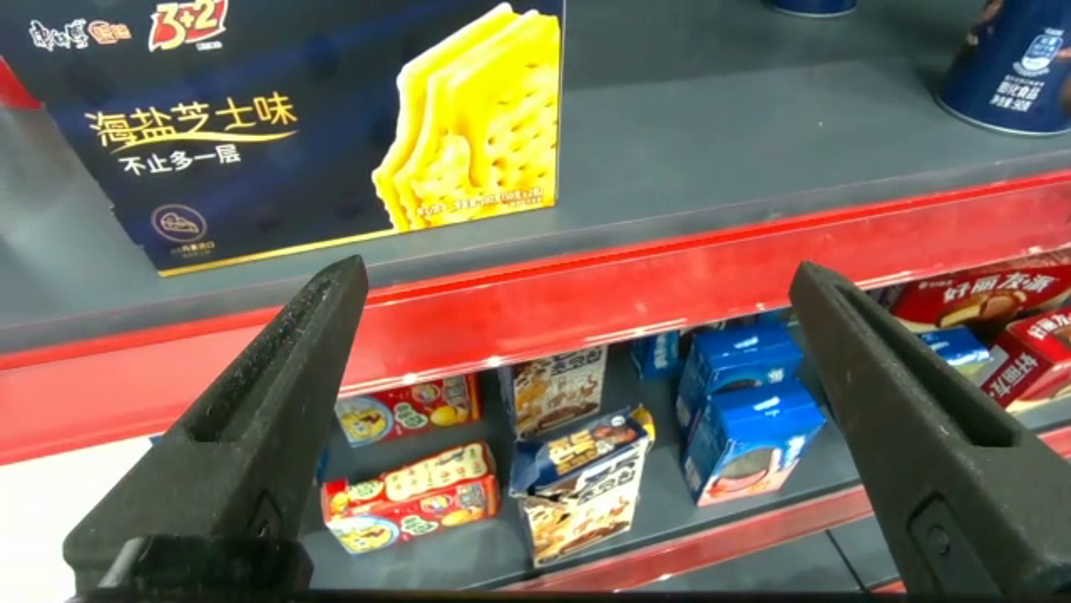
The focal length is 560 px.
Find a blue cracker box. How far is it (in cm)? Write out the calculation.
Position in the image: (757, 424)
Edges: (684, 454), (819, 429)
Apparent size = sqrt((819 - 684)^2 + (454 - 429)^2) = 137 px
Real size: about 12.6 cm
Distance from the camera = focal length * real size / apparent size = 560 * 12.6 / 137 = 51.5 cm
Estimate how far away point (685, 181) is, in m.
0.242
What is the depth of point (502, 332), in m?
0.216
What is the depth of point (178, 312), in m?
0.195
